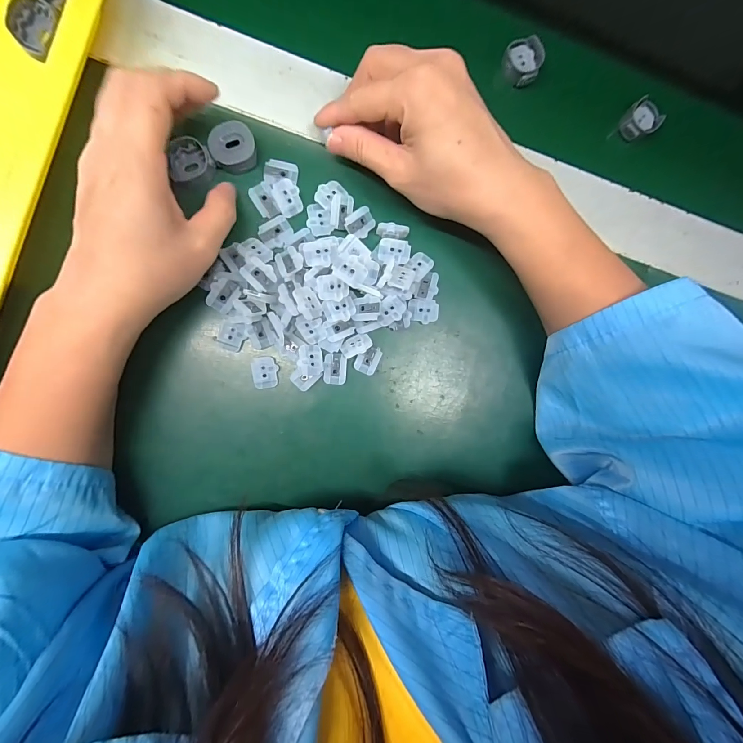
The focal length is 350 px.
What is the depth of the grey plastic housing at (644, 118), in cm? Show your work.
Edges: (622, 138), (657, 107)
True size ≈ 3.7 cm
Size in the image = √((657 - 622)² + (138 - 107)²) = 47 px
Depth = focal length × true size / size in the image = 350 × 3.7 / 47 = 27.6 cm
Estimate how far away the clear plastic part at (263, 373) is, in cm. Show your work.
Edges: (265, 356), (265, 389)
True size ≈ 2.2 cm
Size in the image = 389 - 356 = 33 px
Depth = focal length × true size / size in the image = 350 × 2.2 / 33 = 23.3 cm
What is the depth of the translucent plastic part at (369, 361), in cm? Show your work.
Edges: (378, 347), (366, 375)
True size ≈ 2.1 cm
Size in the image = √((378 - 366)² + (375 - 347)²) = 30 px
Depth = focal length × true size / size in the image = 350 × 2.1 / 30 = 24.5 cm
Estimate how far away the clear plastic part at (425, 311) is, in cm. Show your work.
Edges: (407, 309), (438, 309)
True size ≈ 2.2 cm
Size in the image = 438 - 407 = 31 px
Depth = focal length × true size / size in the image = 350 × 2.2 / 31 = 24.8 cm
